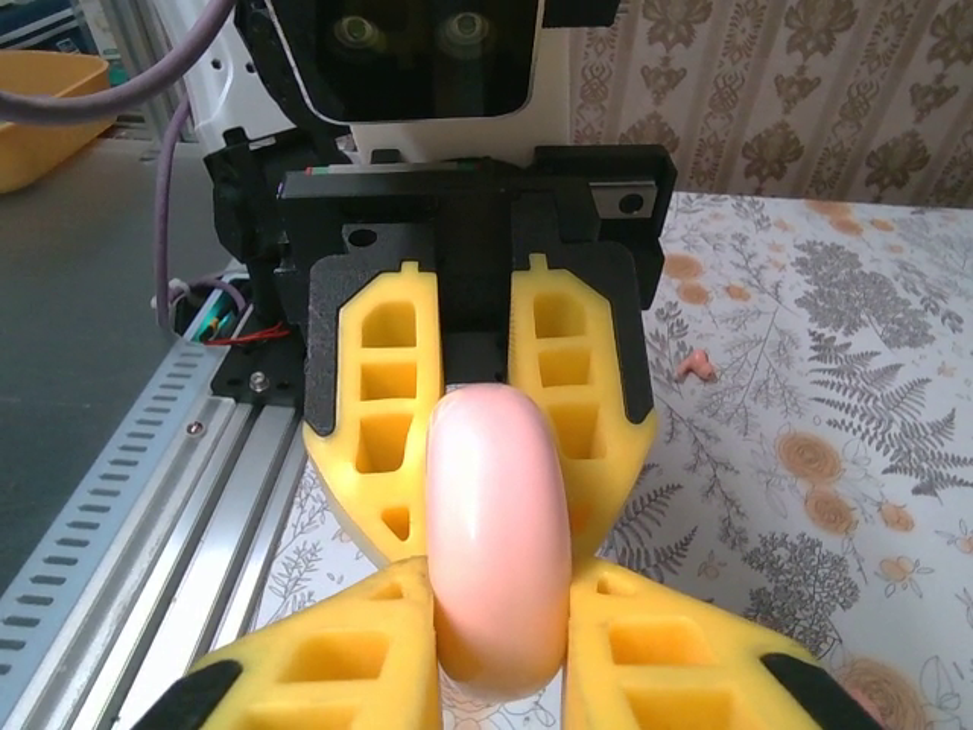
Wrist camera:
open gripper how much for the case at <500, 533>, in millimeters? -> About 19 mm across.
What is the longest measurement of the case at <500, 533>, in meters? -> It's about 0.043 m long.
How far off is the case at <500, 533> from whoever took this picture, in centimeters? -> Roughly 7.6 cm.
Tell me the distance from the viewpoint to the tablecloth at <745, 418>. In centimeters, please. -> Roughly 40.7 cm from the viewpoint.
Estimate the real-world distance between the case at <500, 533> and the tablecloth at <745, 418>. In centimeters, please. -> About 37.4 cm apart.
